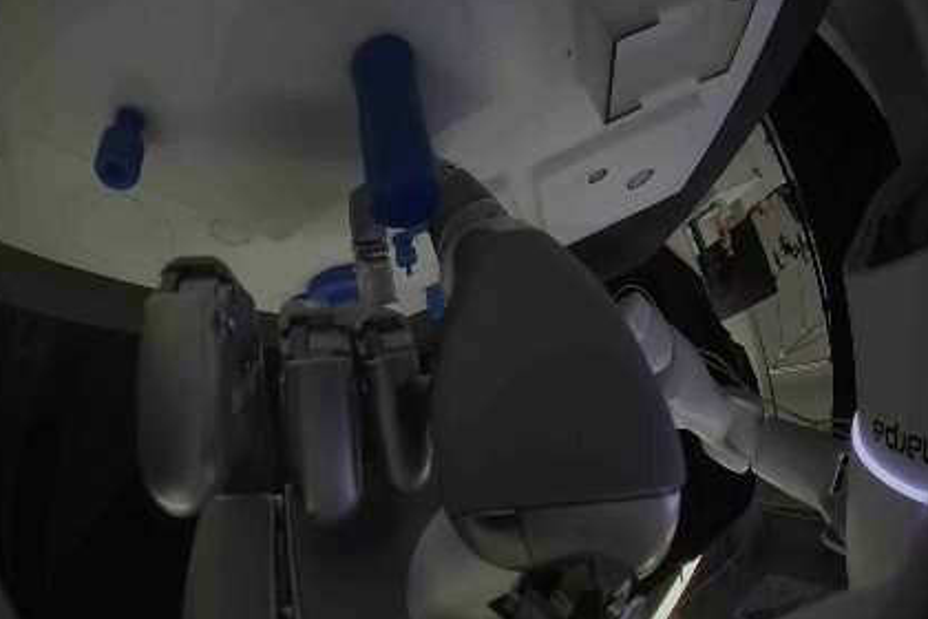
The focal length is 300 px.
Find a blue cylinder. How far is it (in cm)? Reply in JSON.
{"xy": [398, 155], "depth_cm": 5.8}
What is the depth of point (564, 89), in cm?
11.5
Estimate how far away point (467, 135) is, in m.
0.129
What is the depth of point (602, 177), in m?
0.174
